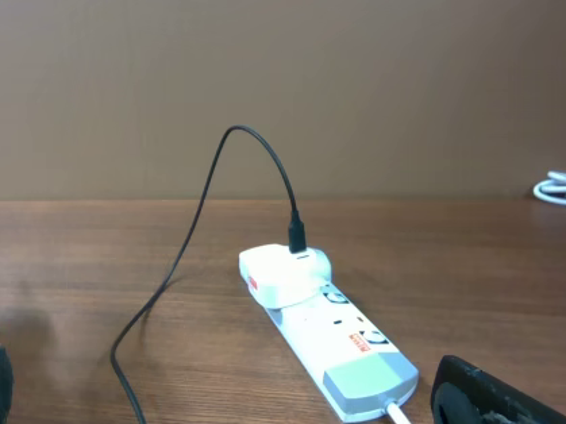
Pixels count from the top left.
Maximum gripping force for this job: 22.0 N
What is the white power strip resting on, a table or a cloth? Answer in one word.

Table

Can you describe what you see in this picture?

A white power strip with a white plug adapter and a black cable attached rests on a brown wooden surface, with part of a white cord at the right and dark gripper fingers at the lower edges.

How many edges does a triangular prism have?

Nine edges

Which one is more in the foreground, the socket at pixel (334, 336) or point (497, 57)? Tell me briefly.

The socket at pixel (334, 336), by the look of it.

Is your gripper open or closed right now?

Open

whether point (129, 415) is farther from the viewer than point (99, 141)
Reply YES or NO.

NO

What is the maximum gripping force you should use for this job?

The maximum gripping force is 22.0 N.

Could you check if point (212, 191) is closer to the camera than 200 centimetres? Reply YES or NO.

YES

